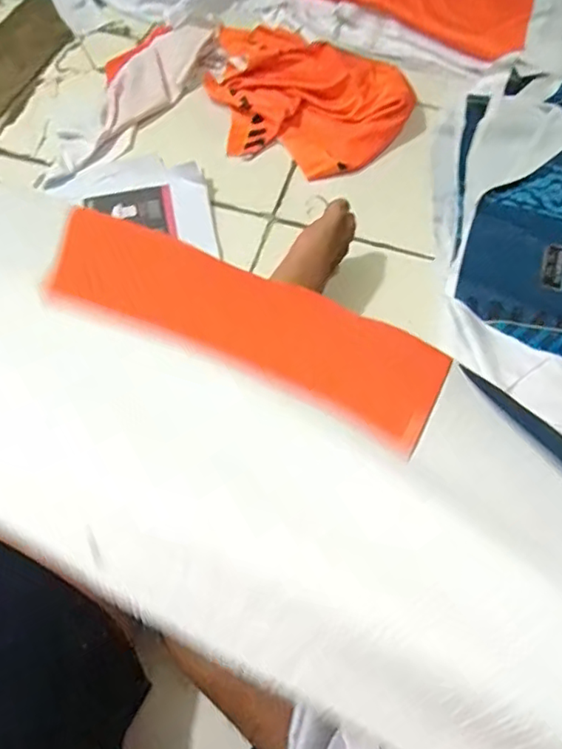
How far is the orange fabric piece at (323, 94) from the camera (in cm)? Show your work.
Opposite edges: (206, 74), (399, 133)
True span ≈ 28.7 cm
Apparent span = √((399 - 206)² + (133 - 74)²) = 202 px
Focal length ≈ 590 px
Depth = focal length · true span / apparent span = 590 · 28.7 / 202 = 83.8 cm
